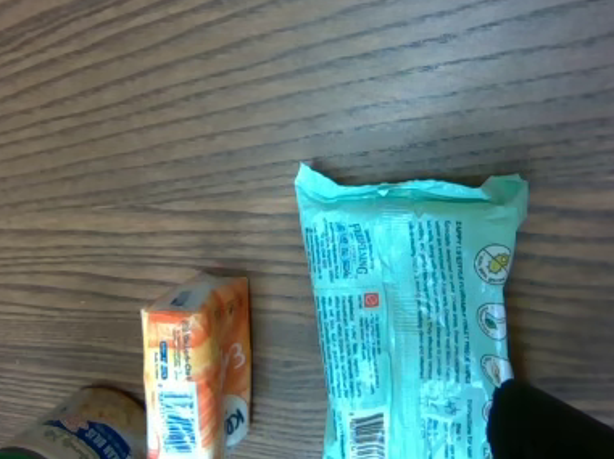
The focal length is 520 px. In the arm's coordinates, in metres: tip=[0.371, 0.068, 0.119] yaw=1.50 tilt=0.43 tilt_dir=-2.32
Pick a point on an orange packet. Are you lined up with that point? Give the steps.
Orange packet: at (199, 318)
Where the gripper would land: (338, 265)
Error right in the image ≈ -0.045 m
Error up in the image ≈ -0.017 m
Image right, in the arm's axes = (cos(yaw), sin(yaw)) = (cos(1.50), sin(1.50)) = (0.071, 0.997)
Image up, in the arm's axes = (-sin(yaw), cos(yaw)) = (-0.997, 0.071)
Move = error right × image right + error up × image up = -0.045 × (0.071, 0.997) + (-0.017) × (-0.997, 0.071) = (0.014, -0.046) m
Target = tip + move = (0.371, 0.068) + (0.014, -0.046) = (0.385, 0.022) m
Length of the move = √(0.014² + (-0.046)²) = 0.048 m
Lined up (within 0.02 m)? 0.048 ≥ 0.02, so no
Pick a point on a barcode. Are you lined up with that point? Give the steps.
Barcode: at (366, 425)
Where the gripper would land: (338, 265)
Error right in the image ≈ 0.012 m
Error up in the image ≈ -0.062 m
Image right, in the arm's axes = (cos(yaw), sin(yaw)) = (cos(1.50), sin(1.50)) = (0.071, 0.997)
Image up, in the arm's axes = (-sin(yaw), cos(yaw)) = (-0.997, 0.071)
Move = error right × image right + error up × image up = 0.012 × (0.071, 0.997) + (-0.062) × (-0.997, 0.071) = (0.063, 0.008) m
Target = tip + move = (0.371, 0.068) + (0.063, 0.008) = (0.434, 0.076) m
Length of the move = √(0.063² + 0.008²) = 0.064 m
Lined up (within 0.02 m)? 0.064 ≥ 0.02, so no
